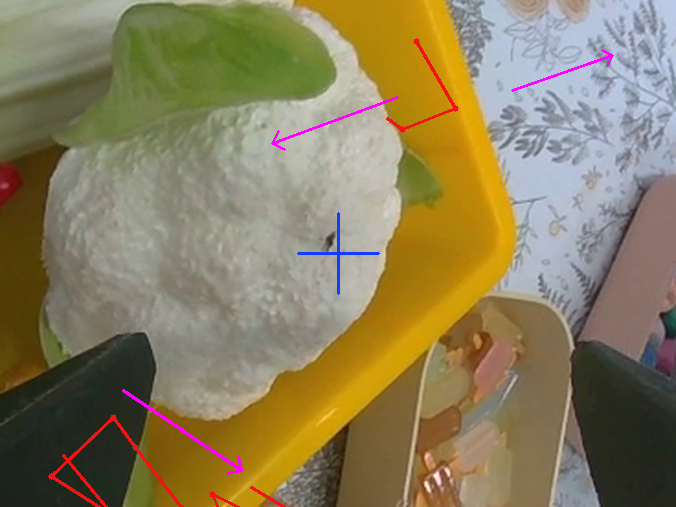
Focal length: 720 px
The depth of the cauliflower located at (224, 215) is 16.3 centimetres.
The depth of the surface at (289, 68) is 12.5 centimetres.
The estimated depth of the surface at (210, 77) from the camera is 13.0 centimetres.
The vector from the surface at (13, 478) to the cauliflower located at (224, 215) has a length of 8.0 centimetres.
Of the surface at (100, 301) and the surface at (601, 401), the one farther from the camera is the surface at (100, 301).
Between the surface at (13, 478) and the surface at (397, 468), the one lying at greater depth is the surface at (397, 468).
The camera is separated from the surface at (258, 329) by 17.8 centimetres.
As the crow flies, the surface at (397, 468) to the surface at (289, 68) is 18.4 centimetres.
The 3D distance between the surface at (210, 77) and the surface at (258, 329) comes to 6.9 centimetres.
